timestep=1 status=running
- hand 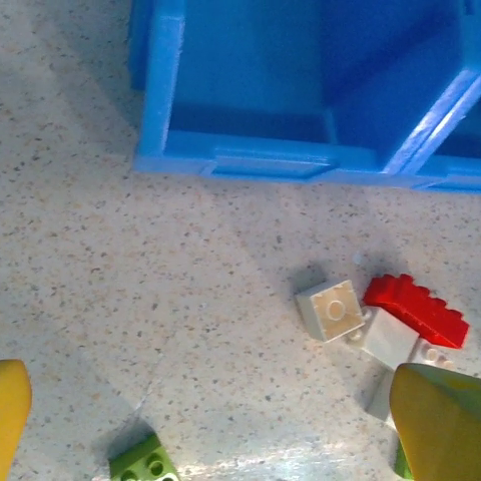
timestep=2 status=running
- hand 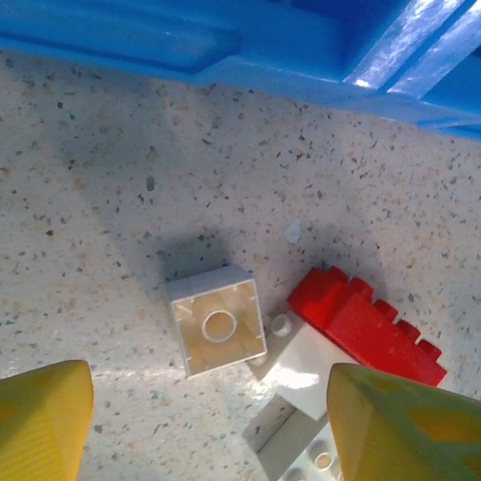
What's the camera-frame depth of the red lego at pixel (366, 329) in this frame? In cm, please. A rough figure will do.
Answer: Approximately 15 centimeters.
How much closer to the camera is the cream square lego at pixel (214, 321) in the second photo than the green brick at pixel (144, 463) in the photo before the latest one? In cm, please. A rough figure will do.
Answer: 7 centimeters.
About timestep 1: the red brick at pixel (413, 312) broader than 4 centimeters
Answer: No.
